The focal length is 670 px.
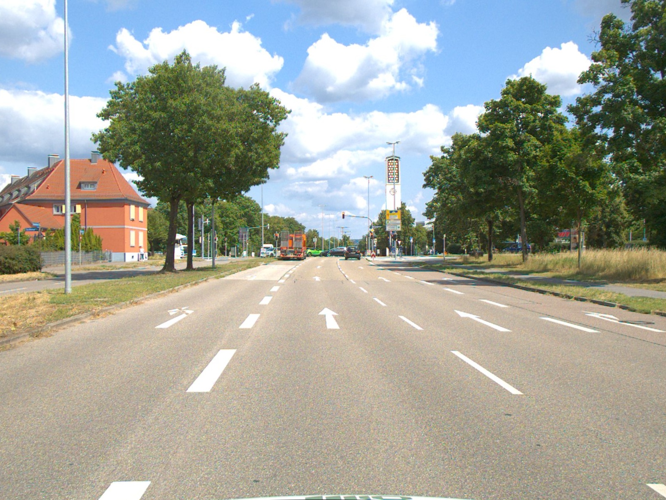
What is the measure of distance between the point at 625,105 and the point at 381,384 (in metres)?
24.4

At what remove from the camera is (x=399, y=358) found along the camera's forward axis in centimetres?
952

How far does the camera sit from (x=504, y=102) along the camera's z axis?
1832 inches

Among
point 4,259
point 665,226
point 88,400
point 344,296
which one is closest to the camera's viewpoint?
point 88,400

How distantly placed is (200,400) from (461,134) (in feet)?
181

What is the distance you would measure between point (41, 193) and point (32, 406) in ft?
234

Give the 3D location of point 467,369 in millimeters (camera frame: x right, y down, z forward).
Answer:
(1751, 1482, 8770)

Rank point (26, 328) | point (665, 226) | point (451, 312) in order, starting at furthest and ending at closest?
1. point (665, 226)
2. point (451, 312)
3. point (26, 328)

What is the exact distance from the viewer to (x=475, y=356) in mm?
9798

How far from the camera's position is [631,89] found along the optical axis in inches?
1085

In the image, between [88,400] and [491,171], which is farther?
[491,171]

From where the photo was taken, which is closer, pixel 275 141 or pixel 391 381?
pixel 391 381

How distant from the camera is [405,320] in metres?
15.1

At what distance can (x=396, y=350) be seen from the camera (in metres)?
10.3

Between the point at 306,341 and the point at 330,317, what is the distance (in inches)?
165

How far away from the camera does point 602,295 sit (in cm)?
2230

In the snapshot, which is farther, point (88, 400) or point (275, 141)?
point (275, 141)

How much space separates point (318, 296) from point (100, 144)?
770 inches

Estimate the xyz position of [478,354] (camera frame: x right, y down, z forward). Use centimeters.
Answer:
(218, 149, 1012)

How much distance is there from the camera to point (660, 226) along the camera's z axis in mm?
55924

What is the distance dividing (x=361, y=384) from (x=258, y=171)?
37351mm

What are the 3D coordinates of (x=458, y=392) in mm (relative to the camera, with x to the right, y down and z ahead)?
(1369, 1485, 7395)

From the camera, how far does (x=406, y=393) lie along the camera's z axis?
7219mm
